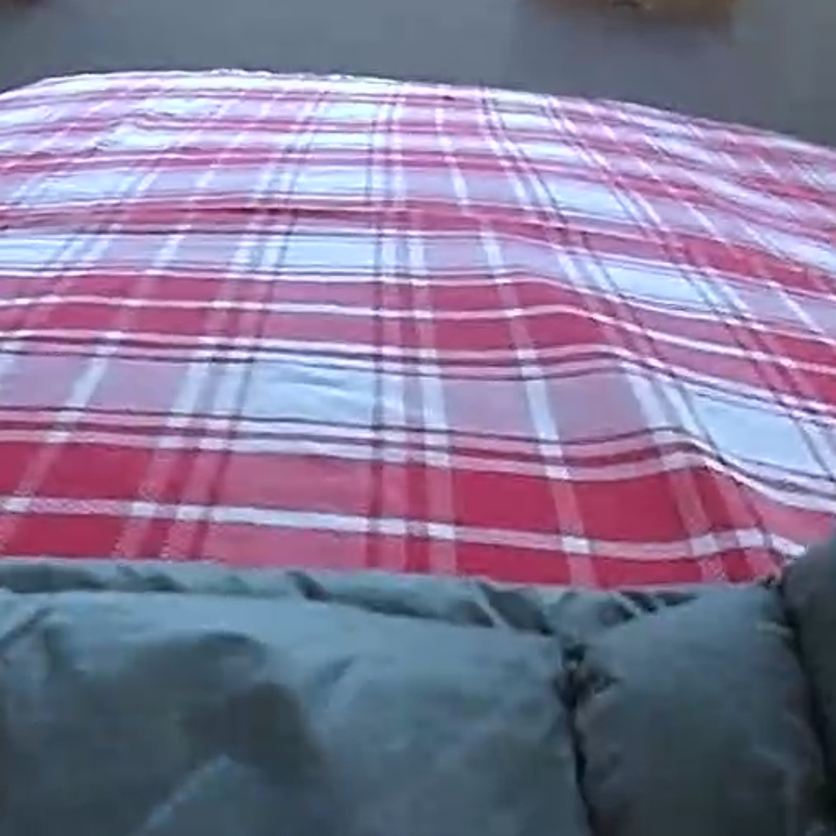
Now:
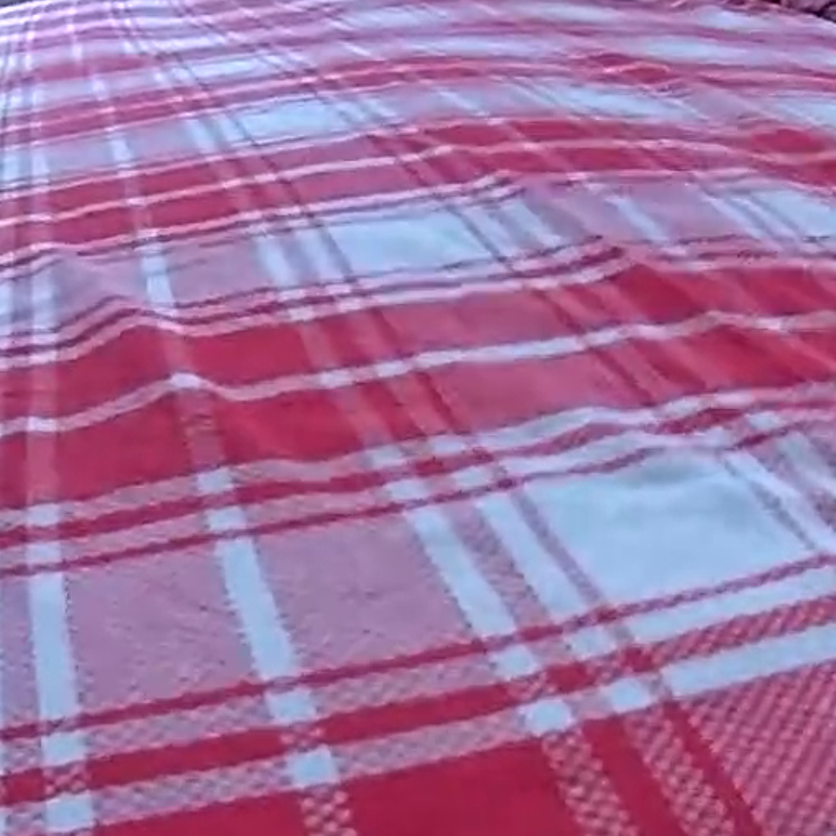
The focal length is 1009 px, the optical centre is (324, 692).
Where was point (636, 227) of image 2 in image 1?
out of view
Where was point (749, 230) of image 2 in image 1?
out of view
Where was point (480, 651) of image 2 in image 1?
out of view
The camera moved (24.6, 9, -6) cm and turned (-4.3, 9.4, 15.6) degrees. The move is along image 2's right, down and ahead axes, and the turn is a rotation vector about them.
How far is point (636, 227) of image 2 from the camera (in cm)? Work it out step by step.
In image 1: out of view, so can't triangulate
Estimated depth ≈ 30.8 cm
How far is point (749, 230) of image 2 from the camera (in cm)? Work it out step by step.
In image 1: out of view, so can't triangulate
Estimated depth ≈ 30.9 cm
